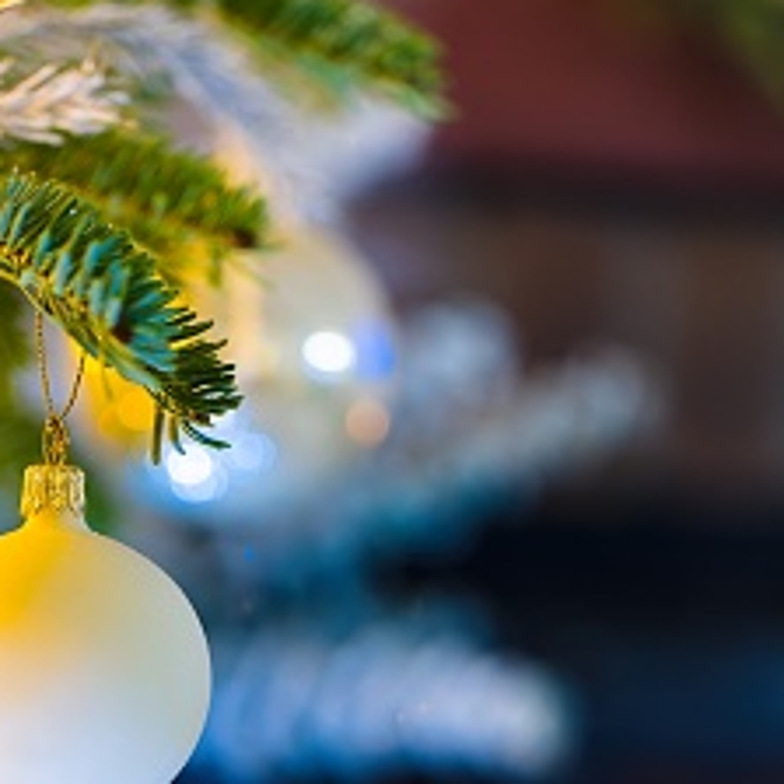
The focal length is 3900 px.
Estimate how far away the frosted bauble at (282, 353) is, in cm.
119.8
